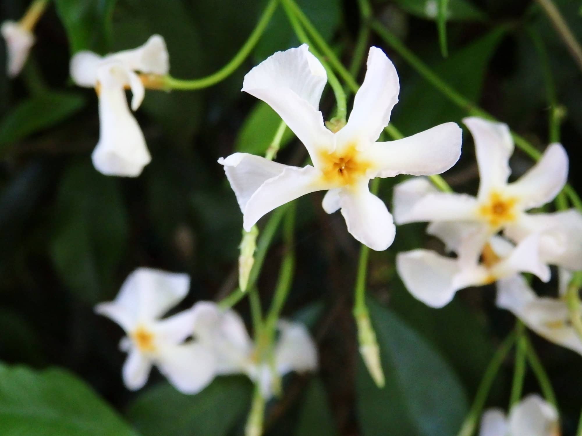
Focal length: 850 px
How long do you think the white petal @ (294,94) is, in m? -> 0.011 metres
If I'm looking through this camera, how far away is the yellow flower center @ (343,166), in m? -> 0.086 metres
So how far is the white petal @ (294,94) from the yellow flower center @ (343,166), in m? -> 0.010 metres
